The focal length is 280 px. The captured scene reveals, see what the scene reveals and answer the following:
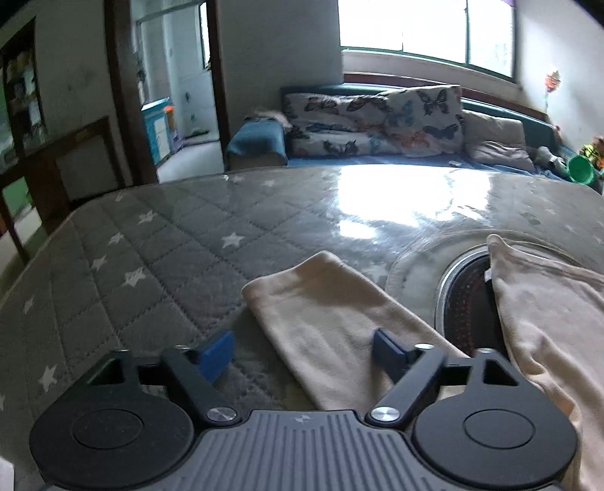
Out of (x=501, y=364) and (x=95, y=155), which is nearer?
(x=501, y=364)

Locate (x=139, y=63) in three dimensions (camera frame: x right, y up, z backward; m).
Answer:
(-2.041, 2.535, -2.359)

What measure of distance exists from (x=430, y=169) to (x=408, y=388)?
427 mm

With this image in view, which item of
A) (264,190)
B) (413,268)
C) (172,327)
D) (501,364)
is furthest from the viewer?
(264,190)

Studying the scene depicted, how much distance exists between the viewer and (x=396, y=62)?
187.0cm

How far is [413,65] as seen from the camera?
1.873m

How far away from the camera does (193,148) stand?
3.085 metres

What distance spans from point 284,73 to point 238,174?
1.568 meters

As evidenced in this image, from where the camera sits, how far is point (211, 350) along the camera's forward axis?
11.6cm

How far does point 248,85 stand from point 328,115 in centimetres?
60.2

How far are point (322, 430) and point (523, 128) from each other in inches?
95.46

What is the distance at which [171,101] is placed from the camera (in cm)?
308.2

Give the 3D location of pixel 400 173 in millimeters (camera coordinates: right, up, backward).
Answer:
(148, 140, -391)

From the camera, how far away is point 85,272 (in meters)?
0.242

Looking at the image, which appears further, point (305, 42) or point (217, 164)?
point (217, 164)

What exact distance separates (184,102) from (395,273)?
439.5 centimetres

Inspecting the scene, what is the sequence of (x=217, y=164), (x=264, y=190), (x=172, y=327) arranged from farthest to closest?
(x=217, y=164)
(x=264, y=190)
(x=172, y=327)

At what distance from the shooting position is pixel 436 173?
1.301ft

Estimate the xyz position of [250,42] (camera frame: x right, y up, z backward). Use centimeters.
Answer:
(-33.4, 143.6, -135.2)

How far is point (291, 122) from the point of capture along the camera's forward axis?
57.69 inches

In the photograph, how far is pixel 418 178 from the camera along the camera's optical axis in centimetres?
37.8

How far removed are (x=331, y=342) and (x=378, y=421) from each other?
0.353 feet

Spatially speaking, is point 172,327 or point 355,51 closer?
point 172,327
